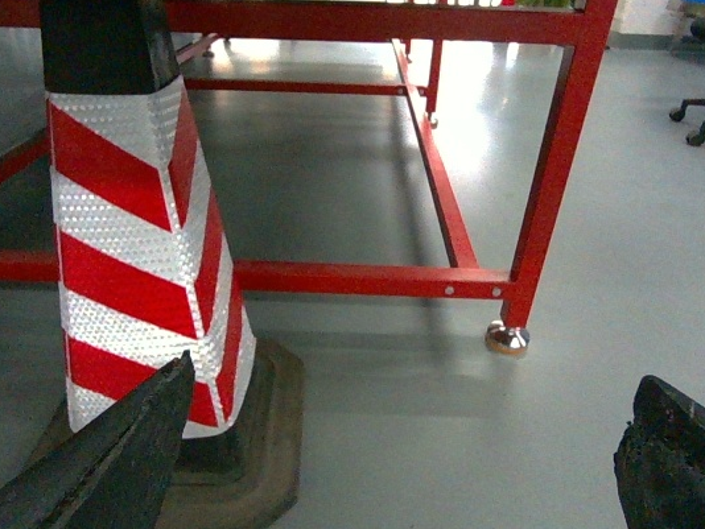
### please estimate depth for the spot at pixel (120, 79)
A. 48.4 centimetres B. 23.1 centimetres
A

### How far does the camera sit from the spot at pixel (182, 480)?
A. 68.5 centimetres B. 37.9 centimetres
A

### Camera-to-spot at pixel (131, 66) range?
A. 48.1 centimetres B. 24.6 centimetres
A

### Which of these is closer to the viewer: the spot at pixel (413, 321) or the spot at pixel (235, 381)?
A. the spot at pixel (413, 321) B. the spot at pixel (235, 381)
B

### How far away from the viewer does the spot at pixel (411, 79) sit?
A. 217.8 centimetres B. 99.6 centimetres
A

### Give me the depth of the spot at pixel (433, 162).
A. 875.5 centimetres B. 252.7 centimetres C. 470.4 centimetres D. 135.8 centimetres
D

### How much distance lies between the spot at pixel (411, 79) and the spot at pixel (235, 381), point to point?
A. 178.5 centimetres B. 119.9 centimetres
A

